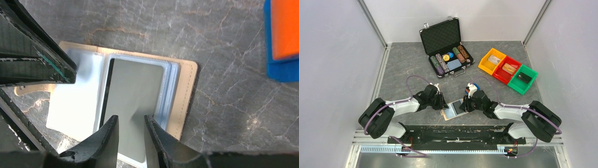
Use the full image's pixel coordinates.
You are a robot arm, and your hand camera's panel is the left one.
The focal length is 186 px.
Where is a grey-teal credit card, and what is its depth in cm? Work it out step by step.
Location: (133, 88)
Edge pixels: (119, 153), (138, 62)
Apparent size = √((138 − 119)² + (153 − 62)²) = 93 px
Actual size ≈ 8.5 cm
Depth = focal length × actual size ÷ apparent size = 186 × 8.5 ÷ 93 = 17.0 cm
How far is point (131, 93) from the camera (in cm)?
16.5
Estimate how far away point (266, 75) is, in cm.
12.7
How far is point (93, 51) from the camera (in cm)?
18.6
